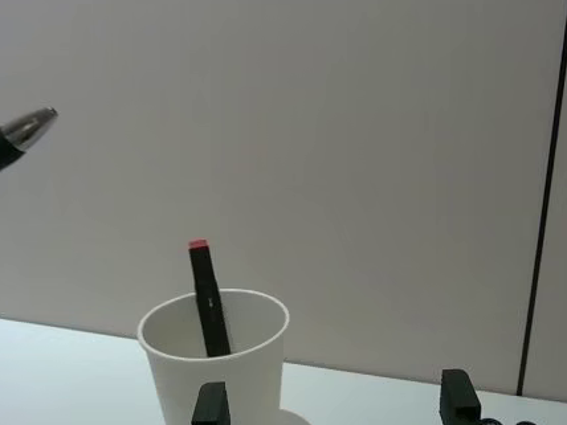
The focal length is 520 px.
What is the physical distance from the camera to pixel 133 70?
437mm

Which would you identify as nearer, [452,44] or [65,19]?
[452,44]

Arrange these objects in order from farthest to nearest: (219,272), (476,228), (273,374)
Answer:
(219,272), (476,228), (273,374)

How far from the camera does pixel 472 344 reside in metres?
0.416

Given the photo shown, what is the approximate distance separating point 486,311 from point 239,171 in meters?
0.231

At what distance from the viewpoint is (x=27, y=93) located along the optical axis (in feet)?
1.567

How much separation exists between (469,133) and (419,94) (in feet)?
0.147

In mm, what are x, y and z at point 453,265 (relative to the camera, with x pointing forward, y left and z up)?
(400, -134, -42)

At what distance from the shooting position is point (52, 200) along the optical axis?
511 millimetres

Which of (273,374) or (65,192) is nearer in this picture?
(273,374)

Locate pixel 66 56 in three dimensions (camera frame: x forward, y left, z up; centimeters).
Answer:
(45.3, 17.9, 13.0)

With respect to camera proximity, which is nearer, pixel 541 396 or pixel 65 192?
pixel 541 396

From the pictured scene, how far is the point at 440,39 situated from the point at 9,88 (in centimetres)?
37.0

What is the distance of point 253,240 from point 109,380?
0.584 ft

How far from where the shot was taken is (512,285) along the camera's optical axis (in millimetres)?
388

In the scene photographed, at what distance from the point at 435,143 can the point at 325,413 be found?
227mm

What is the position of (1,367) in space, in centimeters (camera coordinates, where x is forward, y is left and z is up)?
(48.7, 25.6, -14.2)

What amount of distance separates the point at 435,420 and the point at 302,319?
0.142 metres

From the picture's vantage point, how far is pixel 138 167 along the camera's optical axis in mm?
468

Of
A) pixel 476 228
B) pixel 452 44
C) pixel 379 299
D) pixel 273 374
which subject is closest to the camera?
pixel 273 374

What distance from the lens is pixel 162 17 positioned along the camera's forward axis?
0.413 metres

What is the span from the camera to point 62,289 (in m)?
0.544

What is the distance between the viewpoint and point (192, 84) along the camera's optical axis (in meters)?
0.424
